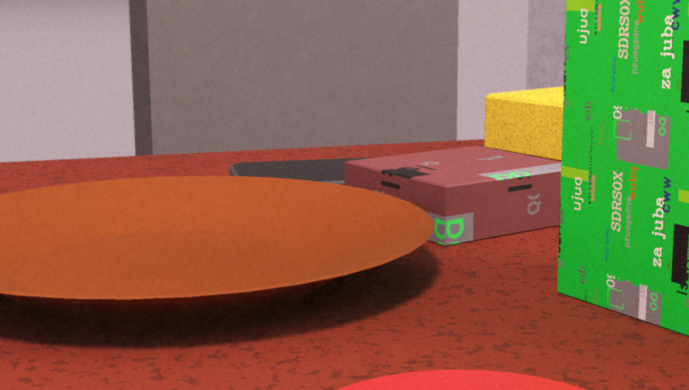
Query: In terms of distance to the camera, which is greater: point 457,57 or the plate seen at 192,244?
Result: I'd go with point 457,57.
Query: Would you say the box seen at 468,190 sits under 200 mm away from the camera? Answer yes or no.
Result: no
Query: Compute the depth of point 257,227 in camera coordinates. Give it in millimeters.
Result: 509 mm from the camera.
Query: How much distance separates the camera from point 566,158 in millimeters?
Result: About 413 mm.
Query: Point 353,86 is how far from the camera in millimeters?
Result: It's 1618 mm away.
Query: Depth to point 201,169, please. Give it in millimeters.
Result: I'd say 687 mm.
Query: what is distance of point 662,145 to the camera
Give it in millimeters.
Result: Looks like 375 mm.
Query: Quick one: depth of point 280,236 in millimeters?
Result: Its depth is about 498 mm.
